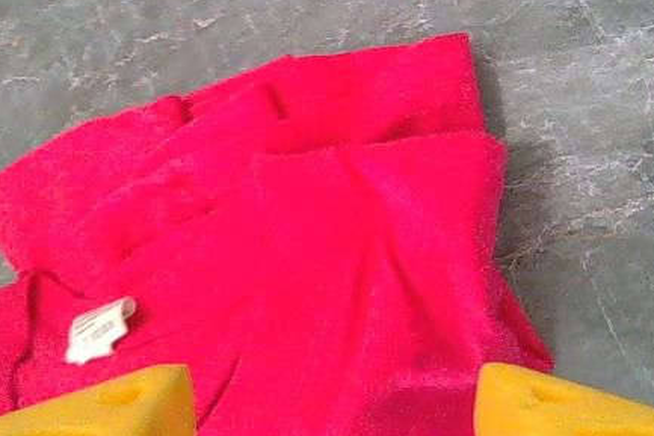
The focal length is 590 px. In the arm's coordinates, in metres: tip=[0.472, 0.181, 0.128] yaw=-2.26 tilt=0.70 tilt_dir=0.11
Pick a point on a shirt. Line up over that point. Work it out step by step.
Shirt: at (311, 266)
Going straight down, the gripper lands at: (462, 313)
Gap right in the image ≈ -0.042 m
Gap up in the image ≈ 0.009 m
Image right, in the arm's axes = (cos(yaw), sin(yaw)) = (cos(-2.26), sin(-2.26)) = (-0.636, -0.772)
Image up, in the arm's axes = (-sin(yaw), cos(yaw)) = (0.772, -0.636)
Move = gap right · image right + gap up · image up = -0.042 · (-0.636, -0.772) + 0.009 · (0.772, -0.636) = (0.034, 0.027) m
New position = tip + move = (0.472, 0.181) + (0.034, 0.027) = (0.506, 0.208) m
Distance to move = √(0.034² + 0.027²) = 0.043 m
Lined up before the move (within 0.02 m)? 0.043 ≥ 0.02, so no
